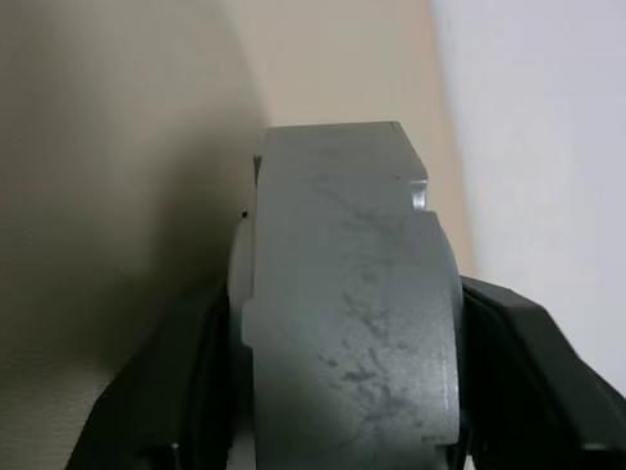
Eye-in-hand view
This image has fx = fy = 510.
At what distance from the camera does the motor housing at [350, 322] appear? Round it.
~0.07 meters
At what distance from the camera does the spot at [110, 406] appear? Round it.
~0.06 meters
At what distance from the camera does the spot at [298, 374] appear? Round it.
~0.07 meters
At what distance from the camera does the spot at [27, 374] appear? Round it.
~0.07 meters
